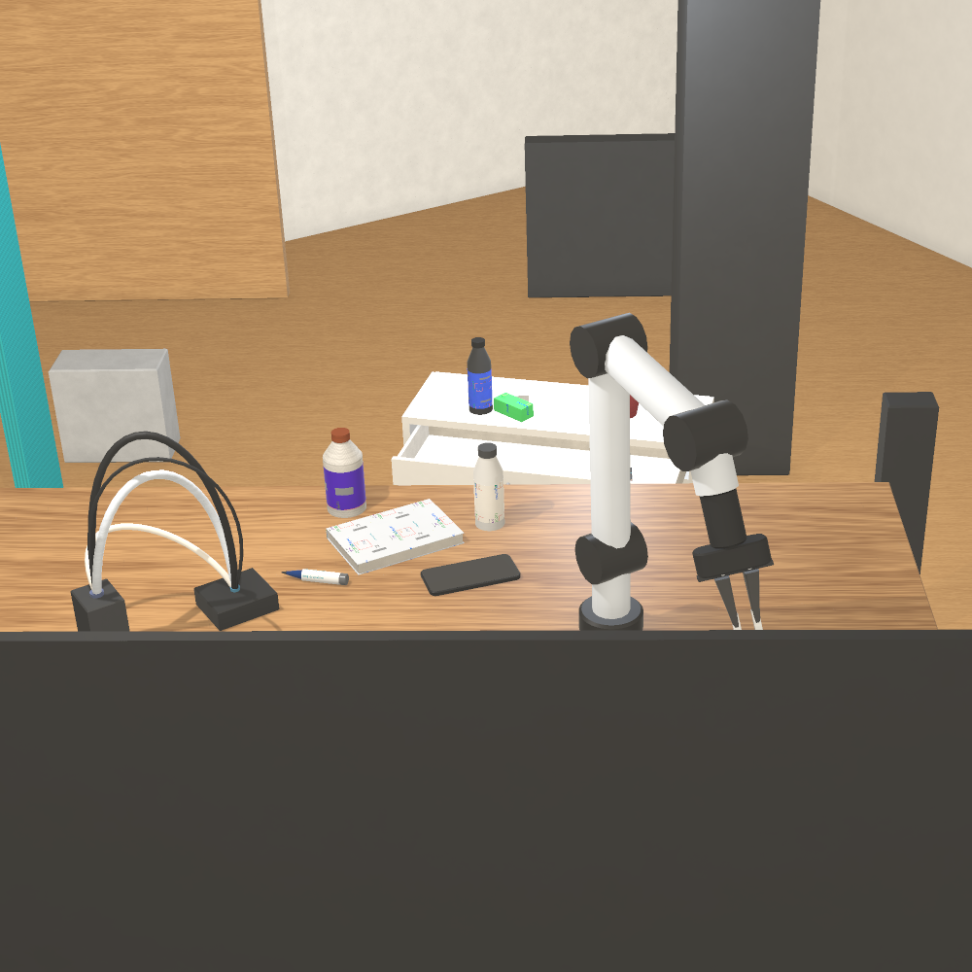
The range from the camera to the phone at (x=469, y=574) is 8.4 feet.
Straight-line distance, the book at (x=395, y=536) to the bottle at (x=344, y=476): 0.5 feet.
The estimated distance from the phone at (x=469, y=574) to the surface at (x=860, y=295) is 10.2 feet.
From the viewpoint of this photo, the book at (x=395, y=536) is 8.7 feet away.
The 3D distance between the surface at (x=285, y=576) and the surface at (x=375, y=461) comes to 6.2 feet.
